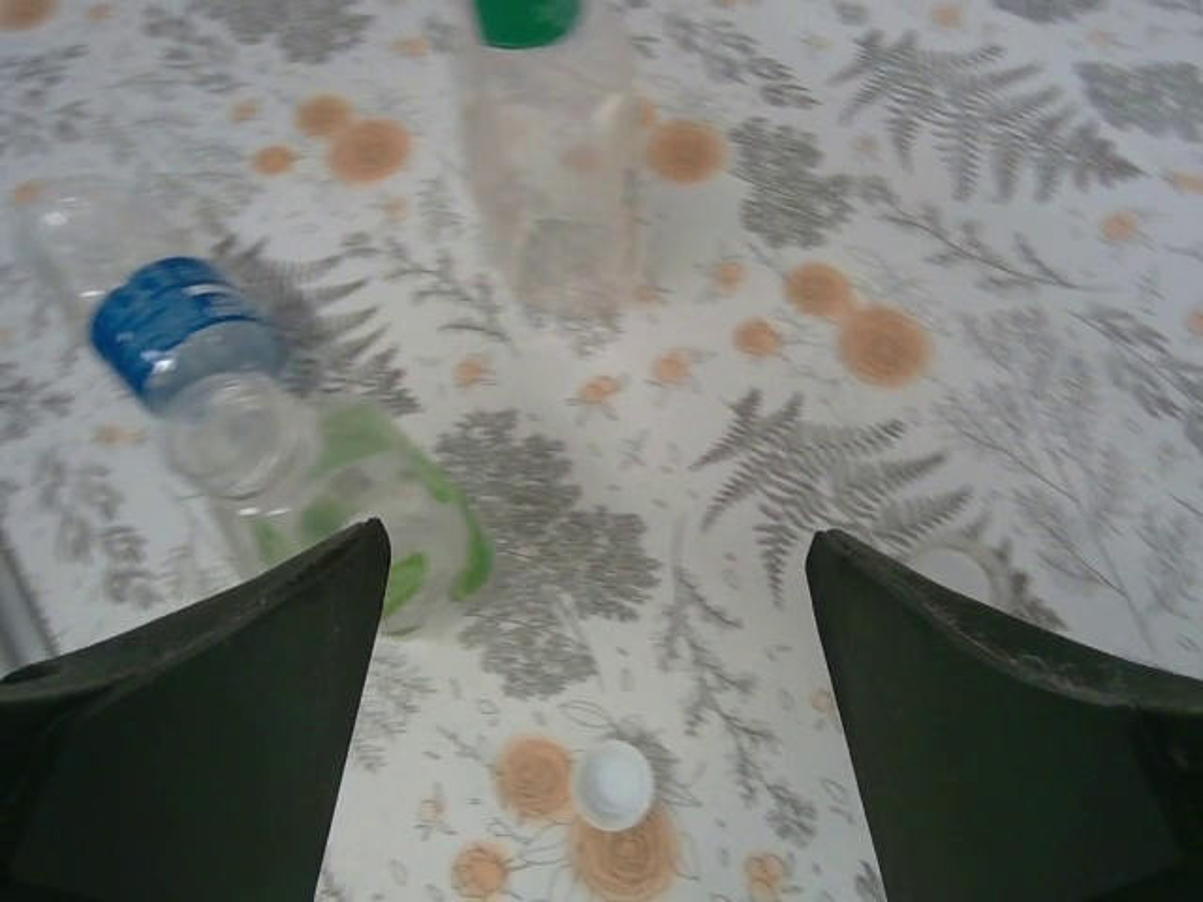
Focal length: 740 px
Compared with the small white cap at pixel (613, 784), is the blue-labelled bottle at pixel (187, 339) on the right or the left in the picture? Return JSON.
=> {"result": "left"}
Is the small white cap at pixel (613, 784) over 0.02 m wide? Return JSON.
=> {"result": true}
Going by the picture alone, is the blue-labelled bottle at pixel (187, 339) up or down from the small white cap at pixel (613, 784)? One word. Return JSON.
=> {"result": "up"}
